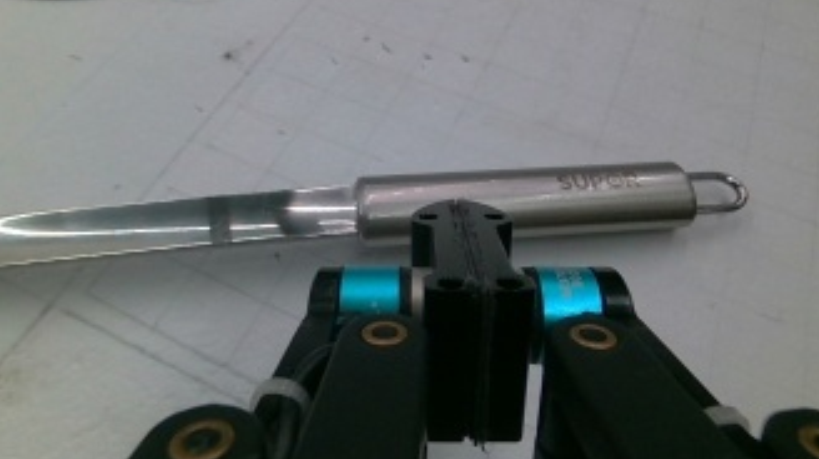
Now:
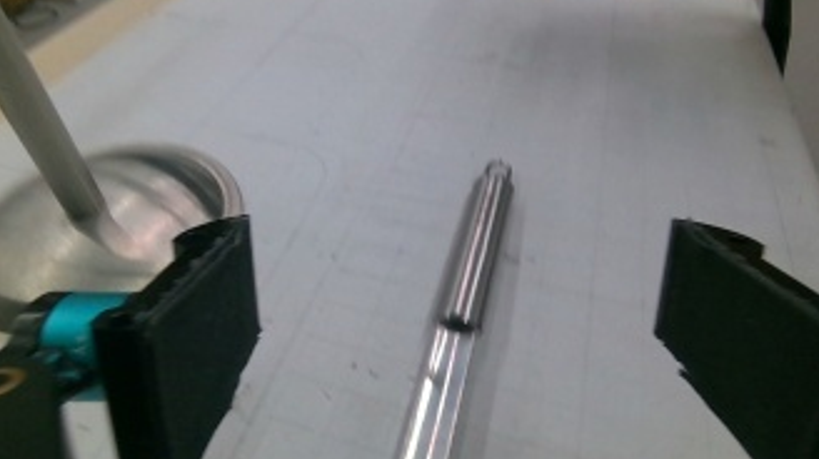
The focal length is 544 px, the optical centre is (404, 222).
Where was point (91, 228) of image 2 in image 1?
out of view
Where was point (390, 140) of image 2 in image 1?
out of view
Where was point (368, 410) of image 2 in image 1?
[377, 77]
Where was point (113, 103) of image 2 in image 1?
out of view
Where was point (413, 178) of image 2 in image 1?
out of view
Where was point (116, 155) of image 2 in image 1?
out of view
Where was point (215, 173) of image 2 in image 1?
out of view
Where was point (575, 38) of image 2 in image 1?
out of view
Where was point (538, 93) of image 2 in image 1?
out of view
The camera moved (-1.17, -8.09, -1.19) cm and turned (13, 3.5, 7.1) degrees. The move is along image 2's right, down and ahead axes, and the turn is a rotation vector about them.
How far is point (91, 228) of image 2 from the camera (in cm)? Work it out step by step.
Same point in image 1: out of view, so can't triangulate
Depth ≈ 27.4 cm
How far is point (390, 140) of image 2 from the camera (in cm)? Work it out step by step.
Same point in image 1: out of view, so can't triangulate
Depth ≈ 34.1 cm
